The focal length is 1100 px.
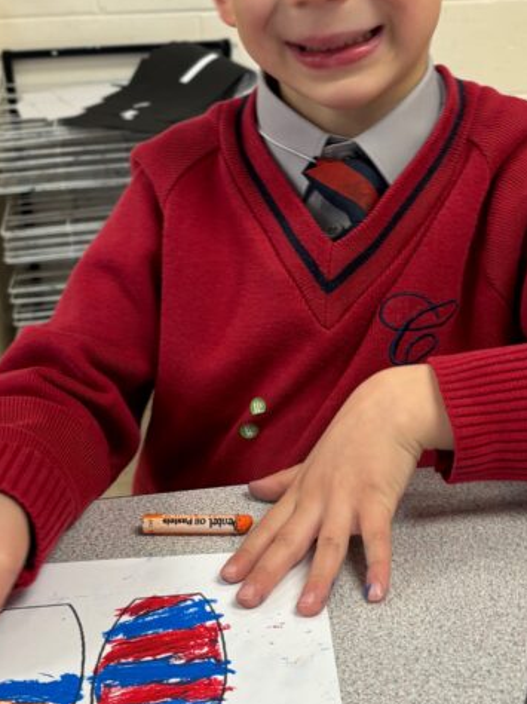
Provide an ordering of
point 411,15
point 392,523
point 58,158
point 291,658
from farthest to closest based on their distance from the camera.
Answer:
1. point 58,158
2. point 411,15
3. point 392,523
4. point 291,658

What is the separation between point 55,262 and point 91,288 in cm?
132

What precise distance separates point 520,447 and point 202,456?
0.33 meters

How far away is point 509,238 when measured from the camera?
784mm

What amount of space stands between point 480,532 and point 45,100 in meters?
1.76

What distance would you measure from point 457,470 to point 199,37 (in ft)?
6.21

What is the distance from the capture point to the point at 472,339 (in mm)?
831

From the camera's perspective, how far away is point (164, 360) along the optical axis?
0.83m

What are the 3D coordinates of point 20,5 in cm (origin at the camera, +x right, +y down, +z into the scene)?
(-50, -71, 227)

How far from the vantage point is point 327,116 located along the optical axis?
0.82 metres

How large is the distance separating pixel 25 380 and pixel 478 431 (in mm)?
288

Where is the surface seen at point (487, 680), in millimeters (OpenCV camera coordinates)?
(94, 137, 462)

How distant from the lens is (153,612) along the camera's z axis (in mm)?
535

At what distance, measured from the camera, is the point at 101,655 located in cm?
51

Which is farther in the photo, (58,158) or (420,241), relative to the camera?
(58,158)

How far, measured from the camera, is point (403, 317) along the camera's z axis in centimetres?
79

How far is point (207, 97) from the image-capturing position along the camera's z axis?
2.00m

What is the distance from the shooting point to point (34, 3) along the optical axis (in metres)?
2.27

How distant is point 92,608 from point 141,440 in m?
0.30

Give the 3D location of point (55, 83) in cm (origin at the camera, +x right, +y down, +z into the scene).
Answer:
(-43, -56, 231)

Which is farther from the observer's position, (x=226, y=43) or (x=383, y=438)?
(x=226, y=43)

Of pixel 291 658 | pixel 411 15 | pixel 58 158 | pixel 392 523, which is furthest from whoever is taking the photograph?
pixel 58 158

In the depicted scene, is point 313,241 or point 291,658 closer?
point 291,658
